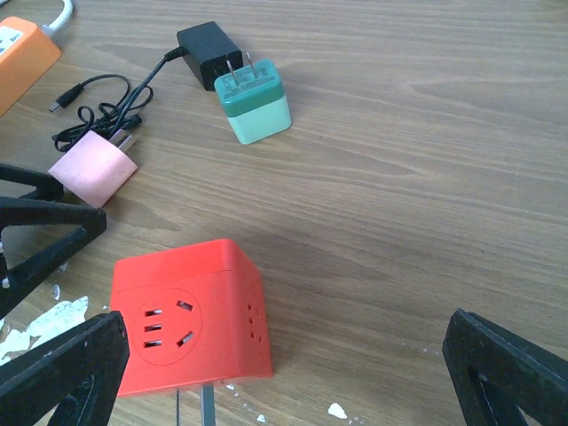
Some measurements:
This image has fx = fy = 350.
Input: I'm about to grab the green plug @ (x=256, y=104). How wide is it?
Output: I'd estimate 40 mm.
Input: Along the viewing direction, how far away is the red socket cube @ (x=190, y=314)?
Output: Depth: 143 mm.
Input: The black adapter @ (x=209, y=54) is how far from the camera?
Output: 258 mm, roughly.
